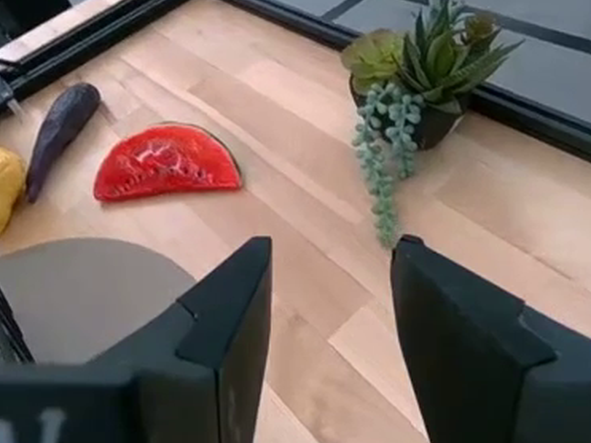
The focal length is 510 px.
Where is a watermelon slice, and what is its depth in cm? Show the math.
Pixel: (172, 160)
Edges: (161, 124), (168, 192)
Apparent size = √((168 − 161)² + (192 − 124)²) = 68 px
Physical size ≈ 6.8 cm
Depth = focal length × physical size ÷ apparent size = 510 × 6.8 ÷ 68 = 51.0 cm
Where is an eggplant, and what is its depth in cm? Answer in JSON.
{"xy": [77, 104], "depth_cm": 60.6}
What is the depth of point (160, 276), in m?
0.430
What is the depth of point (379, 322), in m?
0.358
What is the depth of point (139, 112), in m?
0.605
